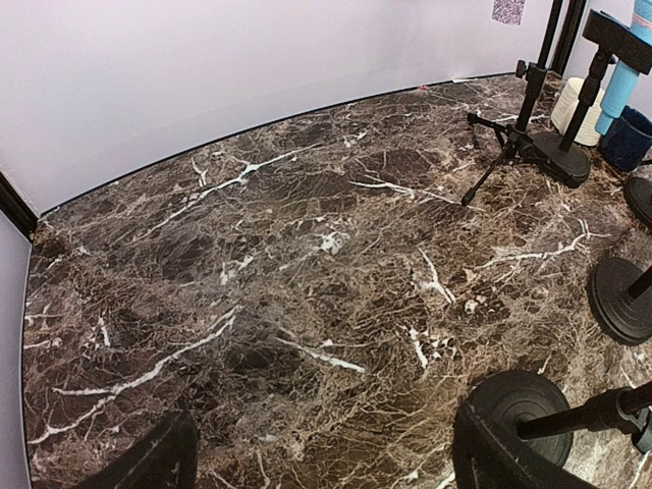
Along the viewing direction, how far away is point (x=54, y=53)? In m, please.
0.313

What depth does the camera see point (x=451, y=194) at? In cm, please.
40.5

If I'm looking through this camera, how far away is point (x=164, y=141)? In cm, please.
48.6

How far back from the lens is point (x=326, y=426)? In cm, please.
26.3

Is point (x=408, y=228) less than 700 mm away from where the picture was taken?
yes

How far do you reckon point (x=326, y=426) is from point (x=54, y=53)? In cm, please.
52.9

